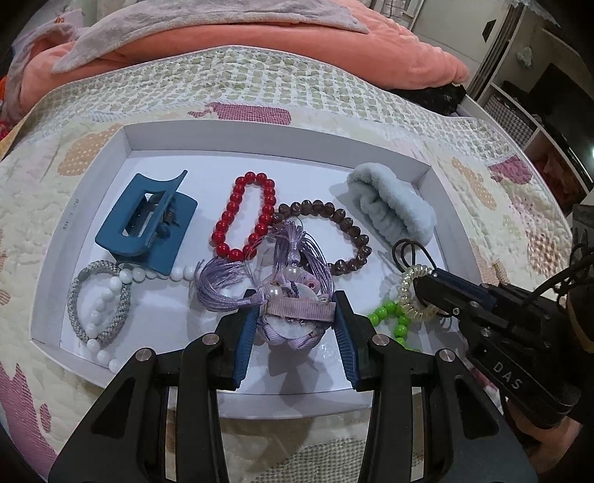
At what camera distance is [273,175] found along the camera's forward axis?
7.77 inches

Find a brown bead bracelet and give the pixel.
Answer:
(334, 230)

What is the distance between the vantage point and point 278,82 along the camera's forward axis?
0.328 m

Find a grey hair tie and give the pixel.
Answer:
(98, 301)

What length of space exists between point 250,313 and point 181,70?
17.58 inches

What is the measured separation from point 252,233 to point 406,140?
1.017ft

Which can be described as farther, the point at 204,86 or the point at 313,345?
the point at 204,86

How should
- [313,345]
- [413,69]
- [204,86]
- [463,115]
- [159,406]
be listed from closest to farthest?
[159,406] < [313,345] < [204,86] < [413,69] < [463,115]

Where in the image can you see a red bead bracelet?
(247,219)

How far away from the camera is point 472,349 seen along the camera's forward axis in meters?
0.084

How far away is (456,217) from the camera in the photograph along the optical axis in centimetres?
18.6

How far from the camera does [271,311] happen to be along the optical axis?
0.110m

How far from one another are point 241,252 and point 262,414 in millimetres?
98

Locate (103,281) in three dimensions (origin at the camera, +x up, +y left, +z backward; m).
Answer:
(-0.026, 0.134, -0.118)

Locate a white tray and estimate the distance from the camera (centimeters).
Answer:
[267,128], 19.0 centimeters

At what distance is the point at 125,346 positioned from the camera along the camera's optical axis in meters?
0.103

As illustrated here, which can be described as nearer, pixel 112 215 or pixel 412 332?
pixel 112 215

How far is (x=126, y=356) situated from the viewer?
0.329 ft

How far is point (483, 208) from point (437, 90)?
421 mm

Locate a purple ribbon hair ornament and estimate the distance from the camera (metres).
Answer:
(297, 310), 0.110 metres

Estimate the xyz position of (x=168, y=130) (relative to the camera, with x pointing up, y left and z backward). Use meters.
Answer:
(0.108, 0.120, -0.176)

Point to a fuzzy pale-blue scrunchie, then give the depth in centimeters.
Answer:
[394, 208], 16.5 centimeters

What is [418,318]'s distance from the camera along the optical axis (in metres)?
0.142
